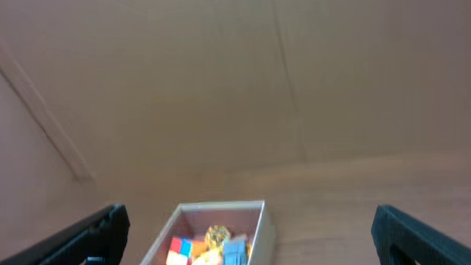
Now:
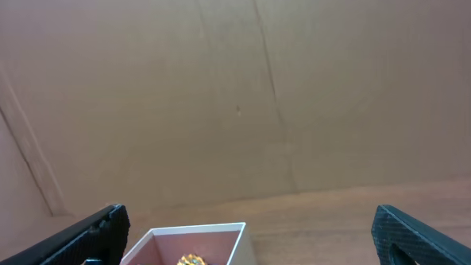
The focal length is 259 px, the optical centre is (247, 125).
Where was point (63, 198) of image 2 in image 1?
[86, 167]
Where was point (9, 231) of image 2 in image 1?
[45, 197]
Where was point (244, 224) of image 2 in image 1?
[263, 202]
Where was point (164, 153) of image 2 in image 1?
[179, 127]
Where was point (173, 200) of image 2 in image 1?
[191, 168]
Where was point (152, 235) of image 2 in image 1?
[181, 211]
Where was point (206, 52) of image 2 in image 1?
[217, 30]
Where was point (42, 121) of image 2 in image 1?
[56, 98]
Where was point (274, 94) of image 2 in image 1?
[286, 72]
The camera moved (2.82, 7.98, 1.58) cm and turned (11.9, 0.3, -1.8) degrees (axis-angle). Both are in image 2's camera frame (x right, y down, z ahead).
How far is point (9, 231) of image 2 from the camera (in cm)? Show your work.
Same point in image 1: (45, 197)
Lens distortion: small
With the camera's turn undone = (45, 197) rotated by (-11.9, -0.3, 1.8) degrees = (23, 253)
Parallax in y = 253 − 231 = 22 px
Pixels from centre = 253 − 125 = 128 px
Depth = (focal length × move down − pixels from centre × move ahead) / parallax = (259 × 7.98 − 128 × 1.58) / 22 = (2066.82 − 202.24) / 22 = 1864.58 / 22 = 84.8 cm
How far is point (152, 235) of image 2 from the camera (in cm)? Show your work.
Same point in image 1: (181, 211)
Lens distortion: small
With the camera's turn undone = (181, 211) rotated by (-11.9, -0.3, 1.8) degrees = (169, 274)
Parallax in y = 274 − 235 = 39 px
Pixels from centre = 274 − 125 = 149 px
Depth = (focal length × move down − pixels from centre × move ahead) / parallax = (259 × 7.98 − 149 × 1.58) / 39 = (2066.82 − 235.42) / 39 = 1831.4 / 39 = 47.0 cm
